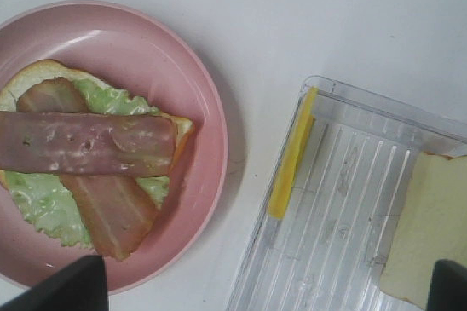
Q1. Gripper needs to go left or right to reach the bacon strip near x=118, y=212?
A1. left

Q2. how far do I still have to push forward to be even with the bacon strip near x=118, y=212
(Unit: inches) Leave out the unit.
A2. 6.6

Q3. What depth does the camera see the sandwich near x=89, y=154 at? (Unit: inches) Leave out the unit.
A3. 11.5

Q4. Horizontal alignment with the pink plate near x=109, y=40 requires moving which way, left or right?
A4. left

